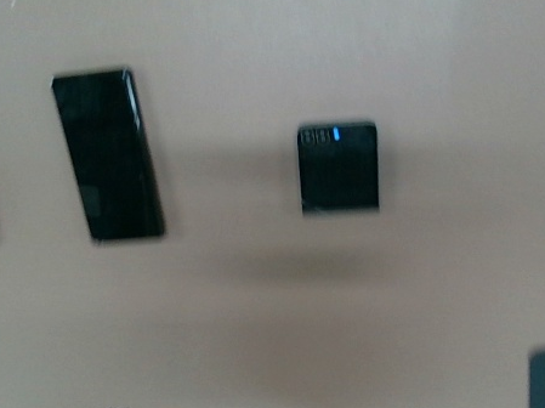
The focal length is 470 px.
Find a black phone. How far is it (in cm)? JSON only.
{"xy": [98, 108], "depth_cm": 41.4}
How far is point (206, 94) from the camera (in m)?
0.413
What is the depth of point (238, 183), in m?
0.442
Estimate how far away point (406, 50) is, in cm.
39.2
